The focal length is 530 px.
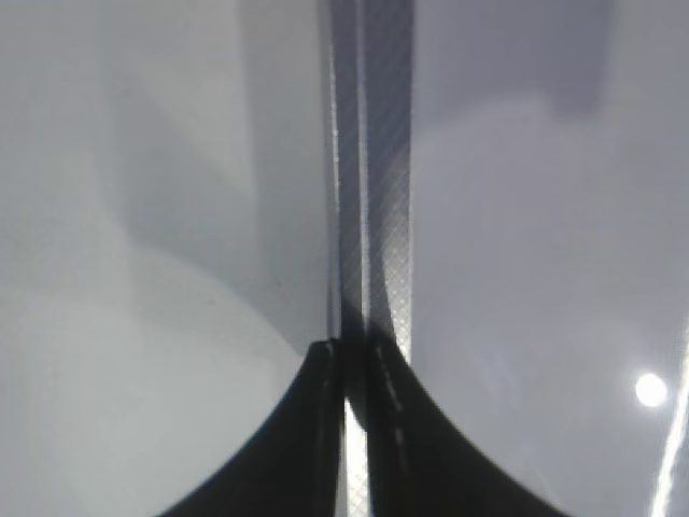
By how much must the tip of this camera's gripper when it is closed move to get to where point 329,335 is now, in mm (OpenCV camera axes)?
(-7, -10, 24)

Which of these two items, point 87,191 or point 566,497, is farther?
point 566,497

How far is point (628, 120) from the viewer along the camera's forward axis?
5.31 inches

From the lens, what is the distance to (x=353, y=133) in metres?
0.127

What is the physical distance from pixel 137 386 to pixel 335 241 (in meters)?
0.069

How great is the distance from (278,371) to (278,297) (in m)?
0.023

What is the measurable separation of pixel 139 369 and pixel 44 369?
2.4cm

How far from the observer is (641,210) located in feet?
0.472

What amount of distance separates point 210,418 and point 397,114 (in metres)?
0.100

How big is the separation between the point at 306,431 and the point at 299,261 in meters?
0.062

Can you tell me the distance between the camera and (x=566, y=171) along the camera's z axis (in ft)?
0.451

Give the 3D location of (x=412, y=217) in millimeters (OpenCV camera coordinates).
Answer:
(18, -6, 136)

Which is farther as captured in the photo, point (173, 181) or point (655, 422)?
point (655, 422)

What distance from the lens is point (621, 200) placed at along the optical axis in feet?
0.467

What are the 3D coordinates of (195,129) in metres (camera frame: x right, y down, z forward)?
(-0.035, -0.026, 0.126)

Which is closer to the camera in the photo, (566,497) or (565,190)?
(565,190)

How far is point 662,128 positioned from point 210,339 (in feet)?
0.429

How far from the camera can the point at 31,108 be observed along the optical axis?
4.73 inches

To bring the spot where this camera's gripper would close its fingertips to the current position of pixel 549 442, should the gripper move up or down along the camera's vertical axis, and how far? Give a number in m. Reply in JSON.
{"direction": "down", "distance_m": 0.028}

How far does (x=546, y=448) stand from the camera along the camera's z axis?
6.65 inches

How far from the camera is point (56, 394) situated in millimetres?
145

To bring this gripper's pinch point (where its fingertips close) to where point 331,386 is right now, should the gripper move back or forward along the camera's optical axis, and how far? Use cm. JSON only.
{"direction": "back", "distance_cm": 2.4}

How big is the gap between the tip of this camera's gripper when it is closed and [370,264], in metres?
0.034

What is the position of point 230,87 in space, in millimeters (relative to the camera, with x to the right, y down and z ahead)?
(-26, -35, 123)

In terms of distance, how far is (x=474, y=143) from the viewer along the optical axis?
132 millimetres
